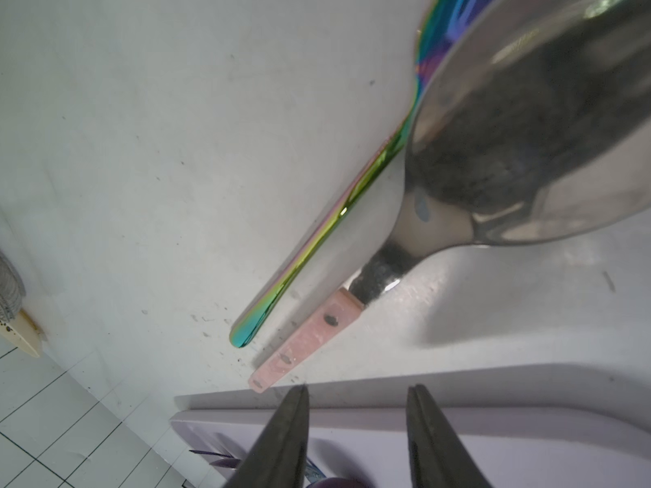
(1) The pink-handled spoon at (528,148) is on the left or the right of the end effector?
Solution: Right.
